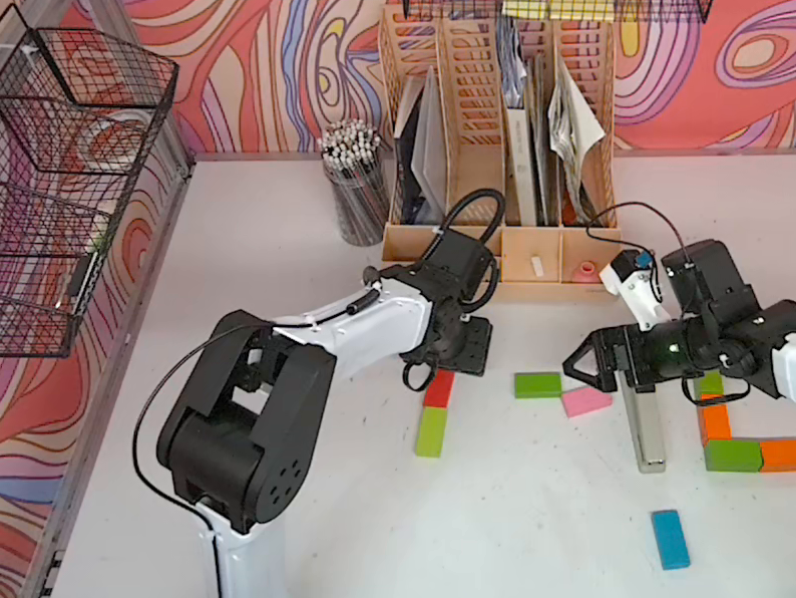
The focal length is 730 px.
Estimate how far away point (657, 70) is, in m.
1.158
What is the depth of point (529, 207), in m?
0.989
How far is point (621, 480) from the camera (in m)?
0.893
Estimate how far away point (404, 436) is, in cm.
92.2
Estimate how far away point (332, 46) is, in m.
1.115
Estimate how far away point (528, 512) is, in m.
0.868
